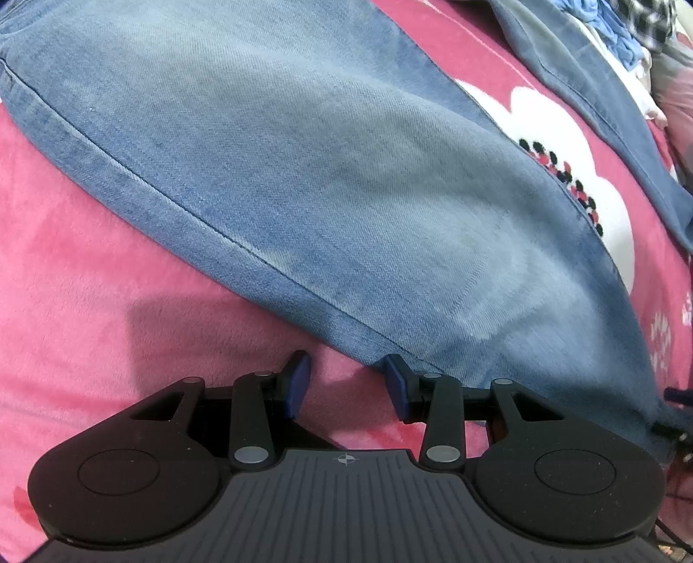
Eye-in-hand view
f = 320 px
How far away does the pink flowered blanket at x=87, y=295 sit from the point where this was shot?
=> The camera is 10.5 centimetres from the pink flowered blanket at x=87, y=295.
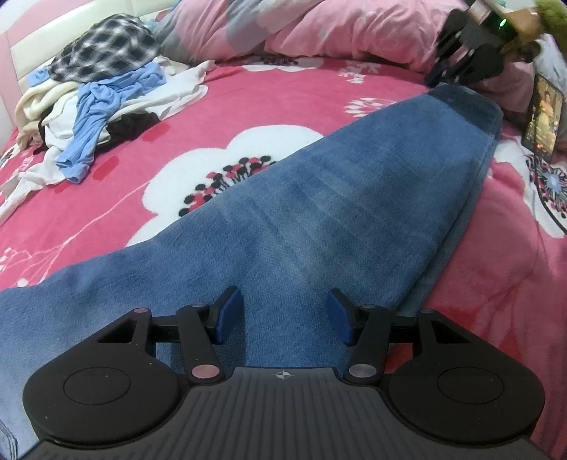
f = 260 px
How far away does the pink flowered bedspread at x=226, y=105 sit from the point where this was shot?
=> The camera is 35.4 centimetres from the pink flowered bedspread at x=226, y=105.
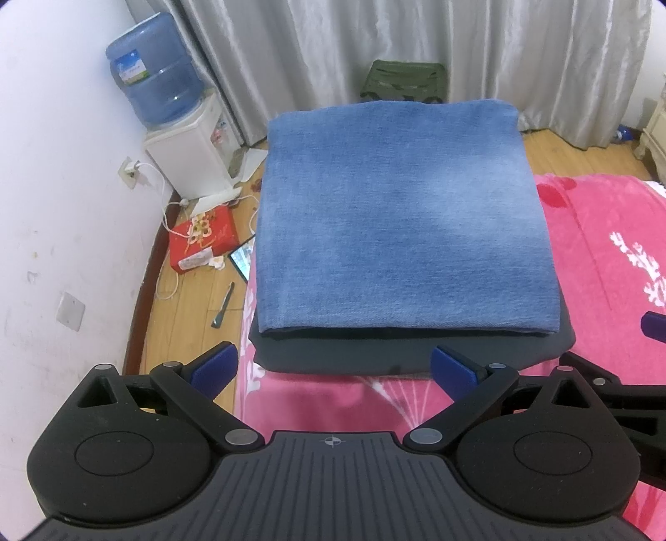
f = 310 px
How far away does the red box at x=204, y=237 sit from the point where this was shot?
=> The camera is 100.5 centimetres from the red box at x=204, y=237.
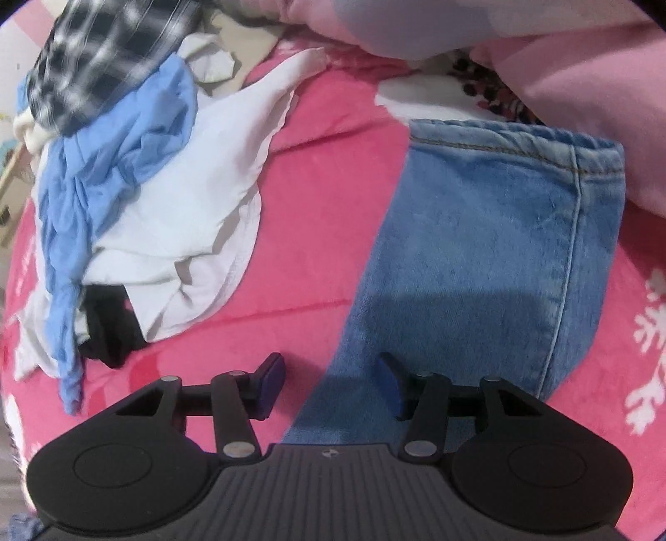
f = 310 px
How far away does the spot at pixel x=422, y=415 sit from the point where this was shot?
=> The camera is 7.0 centimetres from the spot at pixel x=422, y=415.
